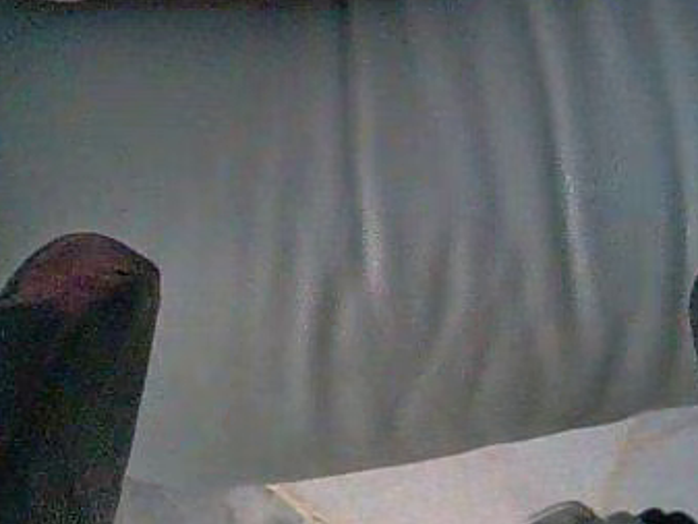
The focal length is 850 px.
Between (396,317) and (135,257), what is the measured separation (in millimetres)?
158

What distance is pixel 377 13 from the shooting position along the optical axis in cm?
26.0

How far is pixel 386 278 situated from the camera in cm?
24.6

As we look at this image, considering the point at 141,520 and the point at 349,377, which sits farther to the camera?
the point at 141,520

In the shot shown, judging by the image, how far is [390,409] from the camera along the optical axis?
10.49 inches

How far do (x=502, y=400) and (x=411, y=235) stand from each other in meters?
0.063

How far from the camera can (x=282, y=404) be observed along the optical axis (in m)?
0.269

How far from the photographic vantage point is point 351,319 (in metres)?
0.251

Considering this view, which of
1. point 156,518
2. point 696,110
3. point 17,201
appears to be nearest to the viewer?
point 696,110

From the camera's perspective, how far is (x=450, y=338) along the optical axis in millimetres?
251

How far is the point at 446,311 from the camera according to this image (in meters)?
0.247

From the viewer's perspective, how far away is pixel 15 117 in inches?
11.40

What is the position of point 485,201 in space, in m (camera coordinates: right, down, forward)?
(0.039, -0.017, 0.240)

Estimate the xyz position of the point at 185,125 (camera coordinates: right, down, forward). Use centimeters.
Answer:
(-5.1, -4.3, 26.5)

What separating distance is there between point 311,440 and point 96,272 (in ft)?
0.654

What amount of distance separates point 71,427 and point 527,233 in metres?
0.185

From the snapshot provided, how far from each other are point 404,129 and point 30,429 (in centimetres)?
19.3

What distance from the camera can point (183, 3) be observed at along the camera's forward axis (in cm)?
28.0

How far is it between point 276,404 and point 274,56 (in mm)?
110

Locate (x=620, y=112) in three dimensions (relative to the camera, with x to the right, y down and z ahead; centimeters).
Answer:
(7.7, -4.2, 23.5)

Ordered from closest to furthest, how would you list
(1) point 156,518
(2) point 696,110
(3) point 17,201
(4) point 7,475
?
(4) point 7,475 < (2) point 696,110 < (3) point 17,201 < (1) point 156,518

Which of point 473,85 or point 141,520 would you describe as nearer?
point 473,85

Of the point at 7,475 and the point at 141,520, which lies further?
the point at 141,520
